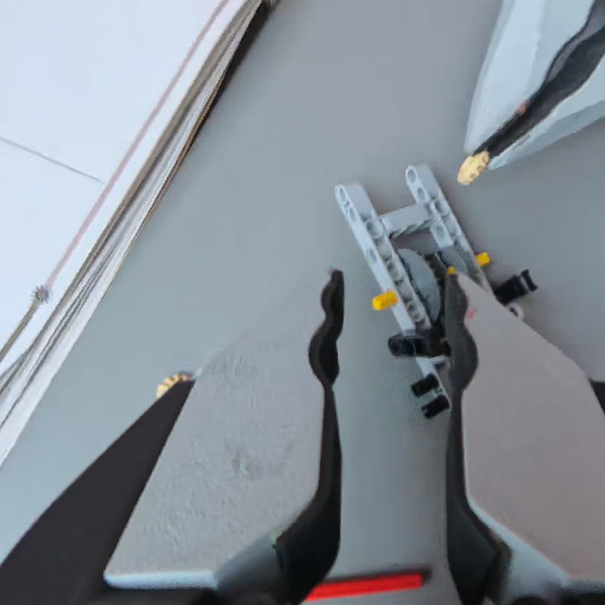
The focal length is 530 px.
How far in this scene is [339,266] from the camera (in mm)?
200

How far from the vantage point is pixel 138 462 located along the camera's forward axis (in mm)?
83

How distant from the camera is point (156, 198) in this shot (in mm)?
202

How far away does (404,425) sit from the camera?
0.600 ft

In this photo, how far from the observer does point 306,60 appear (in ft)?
0.743

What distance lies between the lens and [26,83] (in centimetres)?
20.3

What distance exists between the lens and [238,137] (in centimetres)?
21.3

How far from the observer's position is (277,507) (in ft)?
0.237

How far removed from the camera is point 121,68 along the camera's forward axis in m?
0.203

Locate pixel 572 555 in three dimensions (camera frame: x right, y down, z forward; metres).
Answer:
(0.034, 0.032, 0.059)
